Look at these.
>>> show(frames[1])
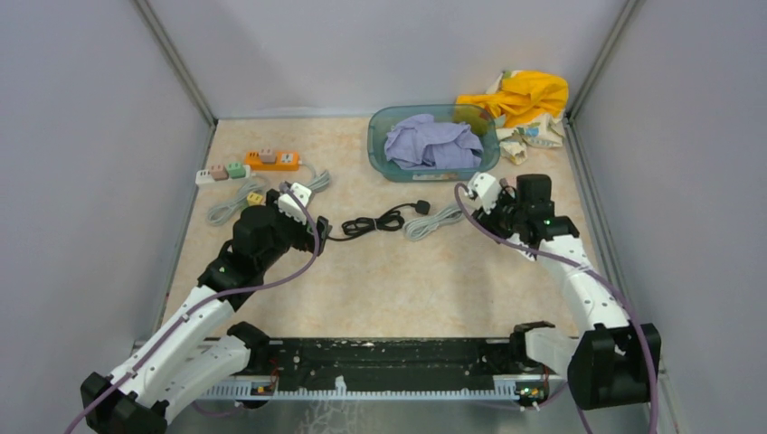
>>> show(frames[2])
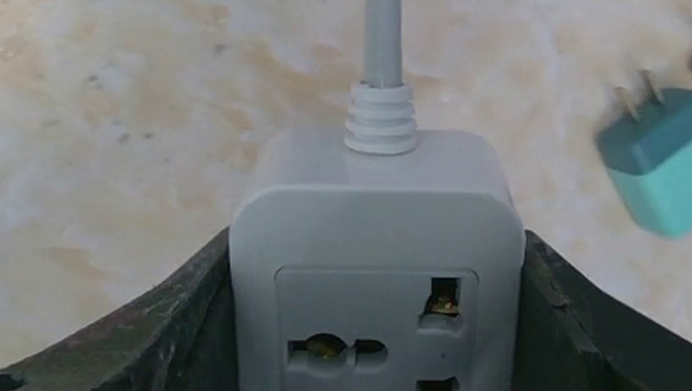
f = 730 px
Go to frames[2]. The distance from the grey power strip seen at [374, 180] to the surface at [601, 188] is 20.0 cm.
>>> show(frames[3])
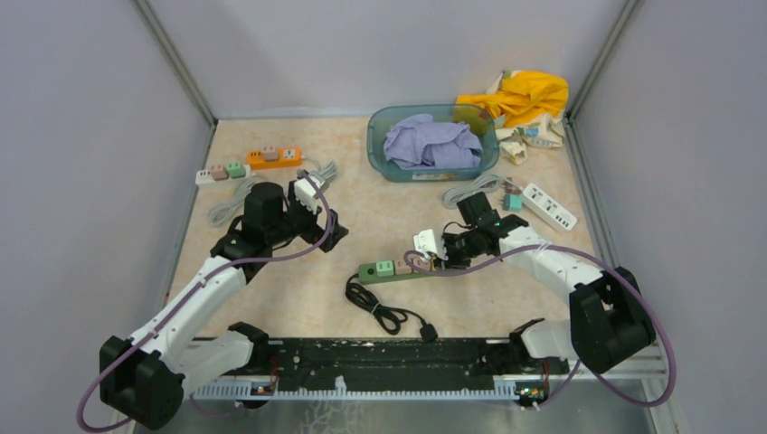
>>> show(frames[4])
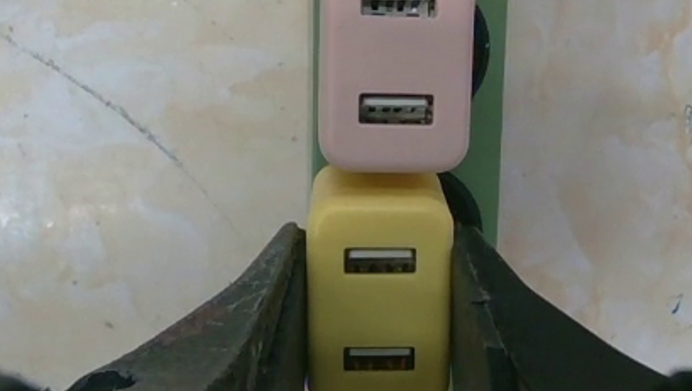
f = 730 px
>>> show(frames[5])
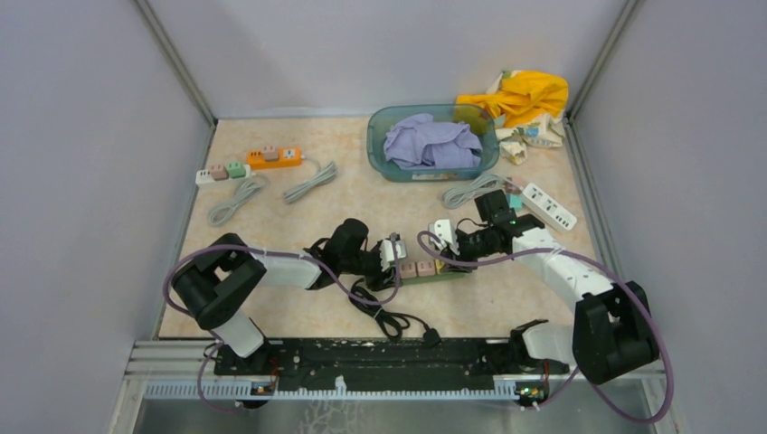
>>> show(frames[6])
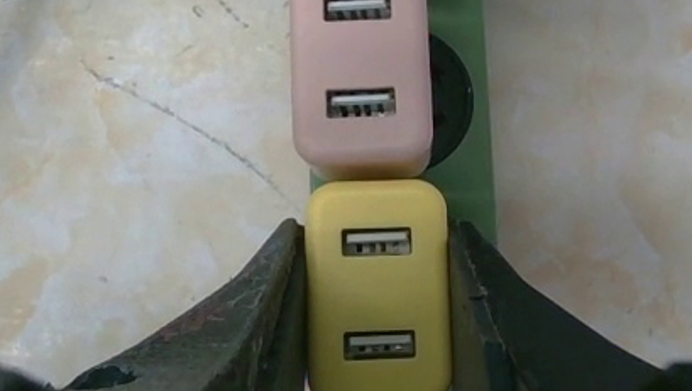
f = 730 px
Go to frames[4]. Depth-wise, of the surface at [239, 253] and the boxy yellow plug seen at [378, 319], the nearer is the boxy yellow plug seen at [378, 319].
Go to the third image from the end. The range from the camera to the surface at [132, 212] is 19.9 cm.
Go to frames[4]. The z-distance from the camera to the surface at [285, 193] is 20.1 cm.
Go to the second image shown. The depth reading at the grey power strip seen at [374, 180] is 11.7 cm.
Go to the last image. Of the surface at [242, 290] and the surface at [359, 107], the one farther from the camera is the surface at [359, 107].
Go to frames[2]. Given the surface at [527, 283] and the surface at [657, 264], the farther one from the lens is the surface at [657, 264].
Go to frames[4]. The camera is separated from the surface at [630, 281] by 21.8 cm.
